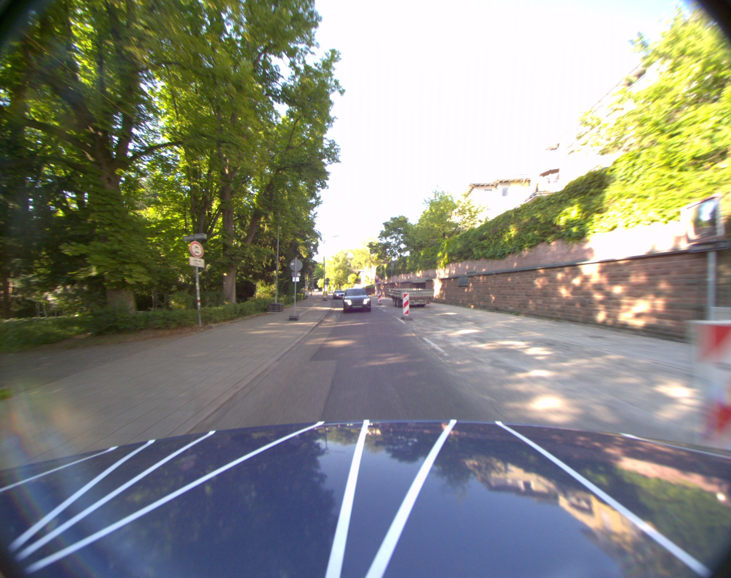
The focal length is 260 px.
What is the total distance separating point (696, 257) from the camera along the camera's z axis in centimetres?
623

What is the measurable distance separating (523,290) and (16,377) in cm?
1697

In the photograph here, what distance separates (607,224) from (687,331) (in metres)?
4.21

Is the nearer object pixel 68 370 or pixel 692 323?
pixel 68 370

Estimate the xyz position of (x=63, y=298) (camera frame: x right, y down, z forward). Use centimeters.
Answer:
(-1164, 24, 985)

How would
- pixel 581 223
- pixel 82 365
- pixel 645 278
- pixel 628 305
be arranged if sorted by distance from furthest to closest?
pixel 581 223 → pixel 628 305 → pixel 645 278 → pixel 82 365

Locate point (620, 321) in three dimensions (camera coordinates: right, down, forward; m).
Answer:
(7.95, 0.92, 8.07)

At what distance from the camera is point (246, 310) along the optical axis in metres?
12.3

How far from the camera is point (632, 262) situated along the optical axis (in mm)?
7731

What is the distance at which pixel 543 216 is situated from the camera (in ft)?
39.5

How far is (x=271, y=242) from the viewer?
59.8 ft

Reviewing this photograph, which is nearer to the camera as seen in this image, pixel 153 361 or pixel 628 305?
pixel 153 361

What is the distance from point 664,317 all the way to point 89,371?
13.8 metres

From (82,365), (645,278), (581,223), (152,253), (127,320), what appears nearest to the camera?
(82,365)

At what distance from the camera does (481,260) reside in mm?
17983

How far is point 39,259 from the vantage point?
35.9ft

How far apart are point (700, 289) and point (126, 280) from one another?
697 inches

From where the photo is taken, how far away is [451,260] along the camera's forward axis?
22.8m

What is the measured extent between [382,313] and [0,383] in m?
13.8

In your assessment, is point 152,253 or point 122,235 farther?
point 152,253

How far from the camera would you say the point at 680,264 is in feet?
21.5

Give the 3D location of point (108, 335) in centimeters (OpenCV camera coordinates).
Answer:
(-910, 153, 903)

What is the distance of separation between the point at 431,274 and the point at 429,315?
44.5ft
